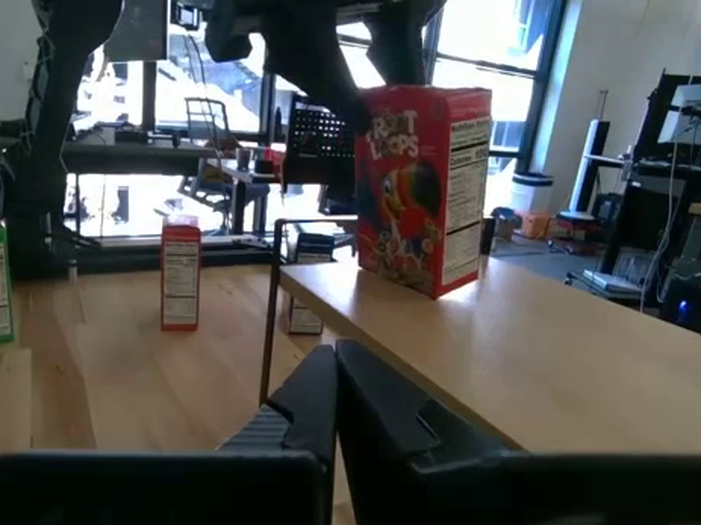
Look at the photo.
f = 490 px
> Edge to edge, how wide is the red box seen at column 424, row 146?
7.9 cm
